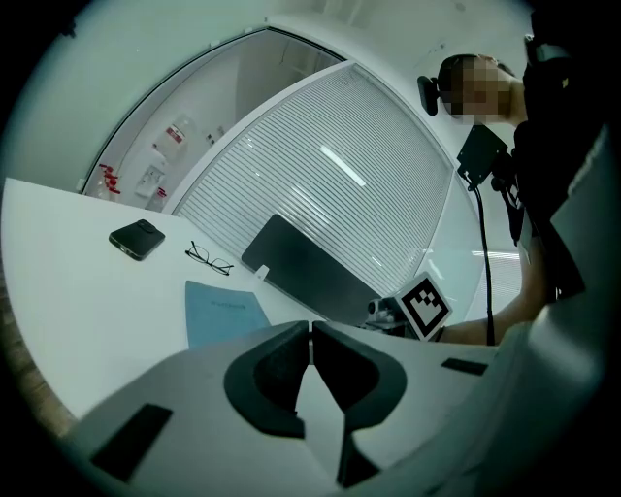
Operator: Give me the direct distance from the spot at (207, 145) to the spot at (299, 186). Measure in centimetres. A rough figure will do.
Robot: 198 cm.
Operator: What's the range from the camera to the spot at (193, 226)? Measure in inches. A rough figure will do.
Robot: 20 in.
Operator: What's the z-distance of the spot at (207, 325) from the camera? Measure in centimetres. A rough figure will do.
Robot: 17 cm.
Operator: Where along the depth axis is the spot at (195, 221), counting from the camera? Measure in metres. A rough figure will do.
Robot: 0.54 m.
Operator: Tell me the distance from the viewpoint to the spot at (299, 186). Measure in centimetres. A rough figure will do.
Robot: 64 cm.
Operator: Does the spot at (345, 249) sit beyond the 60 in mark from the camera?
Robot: No.
